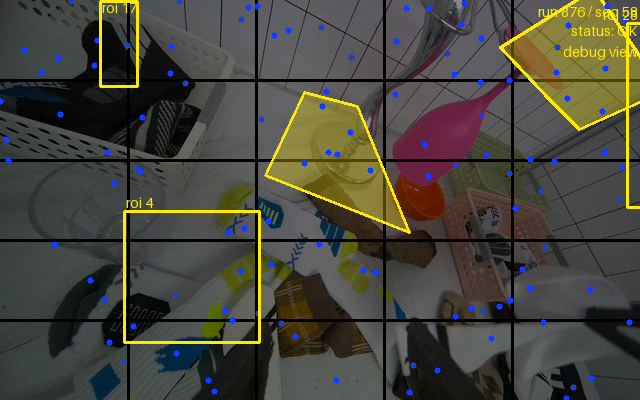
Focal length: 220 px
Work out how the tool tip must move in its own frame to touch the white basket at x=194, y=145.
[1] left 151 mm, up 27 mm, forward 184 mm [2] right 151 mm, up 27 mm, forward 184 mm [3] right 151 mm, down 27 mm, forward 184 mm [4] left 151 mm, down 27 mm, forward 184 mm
[1]
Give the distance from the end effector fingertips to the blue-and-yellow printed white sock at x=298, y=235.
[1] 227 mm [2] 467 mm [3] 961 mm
[1]
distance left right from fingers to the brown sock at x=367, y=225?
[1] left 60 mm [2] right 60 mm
[2]
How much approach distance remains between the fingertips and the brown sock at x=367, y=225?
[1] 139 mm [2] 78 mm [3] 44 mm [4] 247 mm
[4]
